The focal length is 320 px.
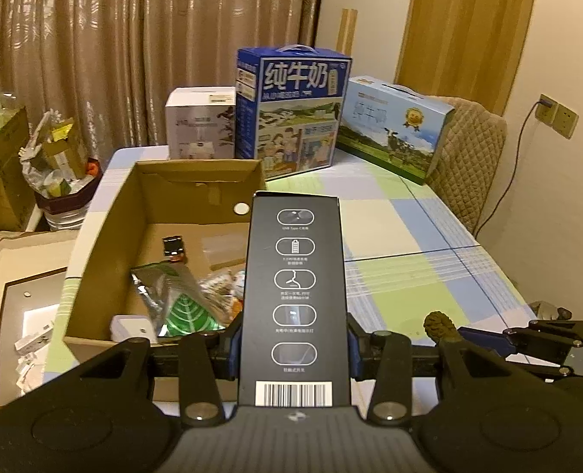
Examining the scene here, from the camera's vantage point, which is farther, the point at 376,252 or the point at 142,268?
the point at 376,252

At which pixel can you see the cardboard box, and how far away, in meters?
(103,244), 0.343 meters

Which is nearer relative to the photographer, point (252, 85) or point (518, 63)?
point (252, 85)

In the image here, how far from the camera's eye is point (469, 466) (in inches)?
1.50

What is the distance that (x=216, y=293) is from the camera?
0.422 m

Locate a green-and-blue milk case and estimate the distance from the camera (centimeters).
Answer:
(395, 128), 73.8 centimeters

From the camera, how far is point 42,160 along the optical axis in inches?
35.72

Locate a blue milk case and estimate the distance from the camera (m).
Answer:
[294,111], 0.620 m

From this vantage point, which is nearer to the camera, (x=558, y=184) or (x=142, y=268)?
(x=142, y=268)

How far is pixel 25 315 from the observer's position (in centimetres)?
61.2

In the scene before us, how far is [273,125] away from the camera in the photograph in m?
0.615

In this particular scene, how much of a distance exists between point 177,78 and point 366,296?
1452 millimetres

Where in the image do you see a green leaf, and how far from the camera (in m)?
[185,308], 0.359 m

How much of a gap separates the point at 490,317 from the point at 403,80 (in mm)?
688

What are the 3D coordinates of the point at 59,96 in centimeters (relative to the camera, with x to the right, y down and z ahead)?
(-121.5, -73.5, 123.0)

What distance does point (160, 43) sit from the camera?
124.5 centimetres

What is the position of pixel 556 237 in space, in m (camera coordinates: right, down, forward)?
(0.879, 0.000, 0.792)

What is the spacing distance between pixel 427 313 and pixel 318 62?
0.507 m

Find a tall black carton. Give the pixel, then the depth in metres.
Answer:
[294,295], 0.124 metres

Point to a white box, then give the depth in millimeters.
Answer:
(200, 124), 574 millimeters

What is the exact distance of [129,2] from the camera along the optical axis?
3.406ft

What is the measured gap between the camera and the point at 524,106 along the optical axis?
2.761ft

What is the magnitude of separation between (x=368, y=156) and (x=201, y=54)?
42.37 inches
